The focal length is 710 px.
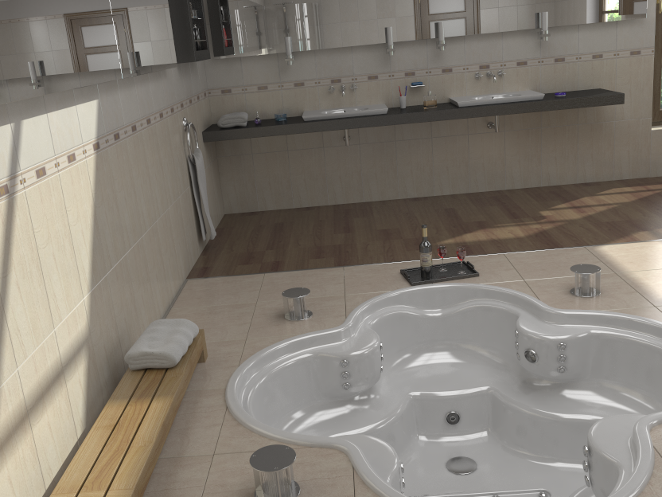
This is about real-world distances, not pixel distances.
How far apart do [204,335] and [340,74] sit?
9.67 feet

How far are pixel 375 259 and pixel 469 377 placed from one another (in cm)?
110

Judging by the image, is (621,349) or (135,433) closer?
(135,433)

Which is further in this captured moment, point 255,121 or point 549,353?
point 255,121

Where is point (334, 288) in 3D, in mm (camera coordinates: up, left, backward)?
(-232, -20, -4079)

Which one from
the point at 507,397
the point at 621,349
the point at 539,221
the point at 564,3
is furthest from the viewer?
the point at 564,3

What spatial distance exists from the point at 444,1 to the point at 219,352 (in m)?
3.53

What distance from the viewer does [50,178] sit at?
2542mm

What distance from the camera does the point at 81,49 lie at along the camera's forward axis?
2726 millimetres

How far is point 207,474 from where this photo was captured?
95.8 inches

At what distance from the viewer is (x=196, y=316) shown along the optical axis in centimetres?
385

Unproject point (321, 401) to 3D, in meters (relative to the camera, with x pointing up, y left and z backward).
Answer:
(-0.75, 0.05, -3.46)

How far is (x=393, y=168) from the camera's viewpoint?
5.98 m

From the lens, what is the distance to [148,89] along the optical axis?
3962 millimetres

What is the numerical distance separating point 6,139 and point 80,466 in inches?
42.4

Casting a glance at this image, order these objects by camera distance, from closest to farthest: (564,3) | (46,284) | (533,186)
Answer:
(46,284) < (564,3) < (533,186)

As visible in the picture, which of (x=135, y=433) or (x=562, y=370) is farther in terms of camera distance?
(x=562, y=370)

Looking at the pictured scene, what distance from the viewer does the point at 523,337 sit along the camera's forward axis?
3434 millimetres

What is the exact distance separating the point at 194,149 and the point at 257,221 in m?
0.93

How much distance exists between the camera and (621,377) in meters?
3.35

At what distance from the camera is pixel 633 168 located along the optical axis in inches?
235

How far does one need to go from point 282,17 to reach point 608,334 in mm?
3561

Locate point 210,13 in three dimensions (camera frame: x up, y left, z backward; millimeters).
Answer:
(1858, 952, -5533)
